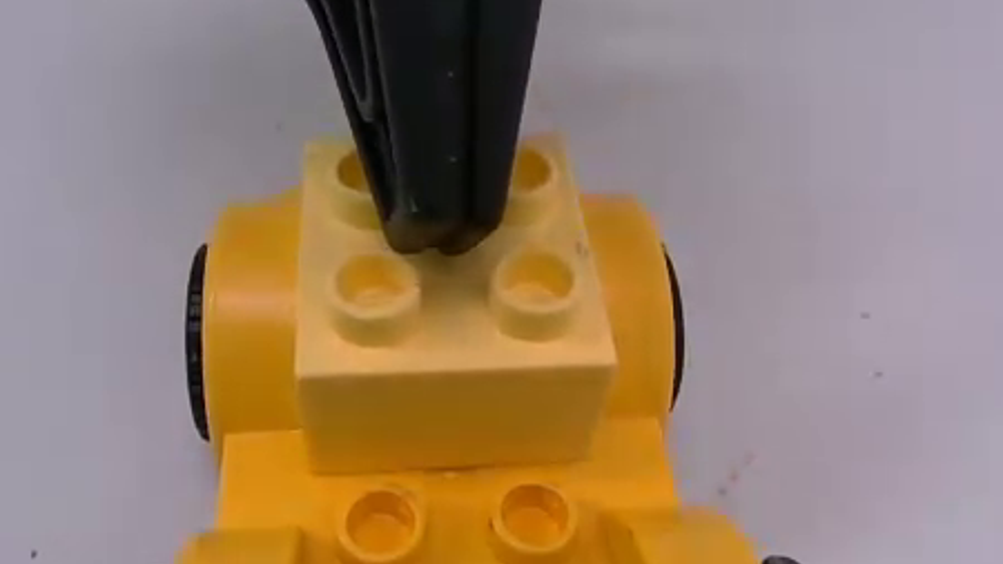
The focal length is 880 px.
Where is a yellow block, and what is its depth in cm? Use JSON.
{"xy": [475, 360], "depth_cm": 8.7}
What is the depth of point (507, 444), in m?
0.095
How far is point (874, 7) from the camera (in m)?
0.211
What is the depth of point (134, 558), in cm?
11.1
